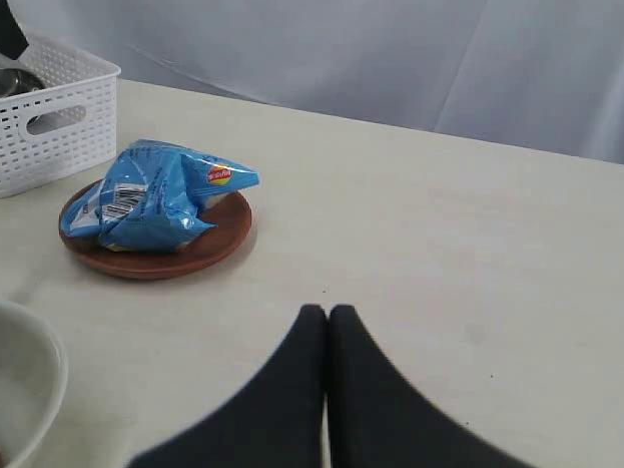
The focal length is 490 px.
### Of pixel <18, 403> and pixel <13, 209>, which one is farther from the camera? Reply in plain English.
Looks like pixel <13, 209>.

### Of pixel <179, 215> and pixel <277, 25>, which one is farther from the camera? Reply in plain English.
Looks like pixel <277, 25>.

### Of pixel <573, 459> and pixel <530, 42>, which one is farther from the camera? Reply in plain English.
Looks like pixel <530, 42>.

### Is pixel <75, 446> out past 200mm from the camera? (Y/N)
Y.

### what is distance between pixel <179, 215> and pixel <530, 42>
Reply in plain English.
I'd say 602mm.

